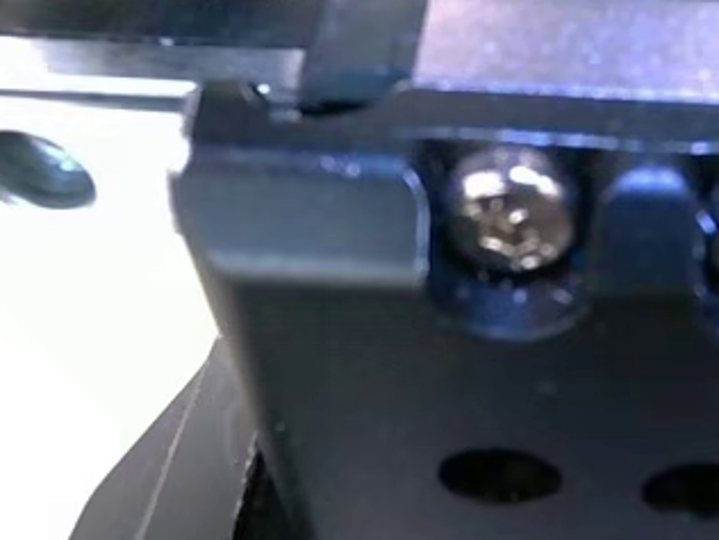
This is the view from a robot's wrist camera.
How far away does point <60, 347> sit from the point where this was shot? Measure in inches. 4.3 in.
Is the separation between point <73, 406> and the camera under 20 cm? Yes.
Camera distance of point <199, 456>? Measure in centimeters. 6.7 cm.
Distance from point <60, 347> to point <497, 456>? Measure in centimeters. 7.6 cm.
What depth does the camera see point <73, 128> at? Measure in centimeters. 5.0 cm.
